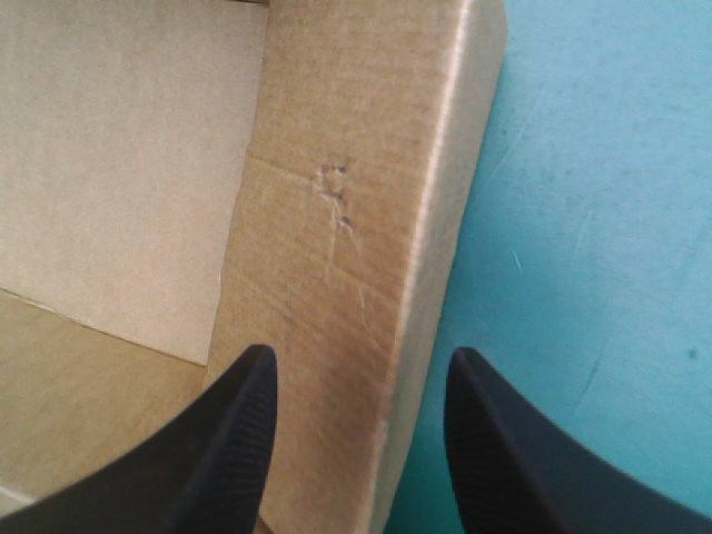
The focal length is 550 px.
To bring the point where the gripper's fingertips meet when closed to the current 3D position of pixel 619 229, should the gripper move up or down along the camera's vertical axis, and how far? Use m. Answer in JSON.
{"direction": "up", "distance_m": 0.037}

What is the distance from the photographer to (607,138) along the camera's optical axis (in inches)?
9.06

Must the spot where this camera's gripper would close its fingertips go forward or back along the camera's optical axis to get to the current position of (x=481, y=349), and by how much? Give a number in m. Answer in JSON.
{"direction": "forward", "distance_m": 0.123}

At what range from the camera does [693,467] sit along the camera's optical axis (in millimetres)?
224

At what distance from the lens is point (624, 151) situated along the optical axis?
0.229 m

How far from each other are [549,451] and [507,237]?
0.169 meters

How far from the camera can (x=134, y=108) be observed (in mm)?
283

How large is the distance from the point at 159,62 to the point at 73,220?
9.6 centimetres

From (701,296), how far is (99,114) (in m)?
0.293

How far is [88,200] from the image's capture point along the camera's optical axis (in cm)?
29.3

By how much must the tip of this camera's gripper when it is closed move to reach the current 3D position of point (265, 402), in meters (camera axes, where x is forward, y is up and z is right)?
(-0.015, 0.001, -0.019)

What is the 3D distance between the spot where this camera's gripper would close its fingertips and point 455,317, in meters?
0.133

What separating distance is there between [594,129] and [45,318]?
28.5 centimetres

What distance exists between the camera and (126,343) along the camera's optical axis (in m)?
0.289

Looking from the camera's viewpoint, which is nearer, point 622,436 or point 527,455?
point 527,455

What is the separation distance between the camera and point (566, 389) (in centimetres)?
23.6

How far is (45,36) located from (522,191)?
25.9cm

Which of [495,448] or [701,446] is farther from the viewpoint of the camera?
[701,446]

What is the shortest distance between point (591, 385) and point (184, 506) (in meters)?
0.210

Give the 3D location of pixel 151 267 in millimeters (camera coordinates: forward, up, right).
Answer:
(285, -14, -105)

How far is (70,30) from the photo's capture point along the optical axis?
29.1cm

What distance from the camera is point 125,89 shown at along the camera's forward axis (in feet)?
0.932

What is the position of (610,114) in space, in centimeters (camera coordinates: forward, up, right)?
(23.0, 5.3, 10.6)

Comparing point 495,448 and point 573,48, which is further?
point 573,48

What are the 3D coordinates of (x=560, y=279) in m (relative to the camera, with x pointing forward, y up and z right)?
(0.236, -0.017, 0.088)
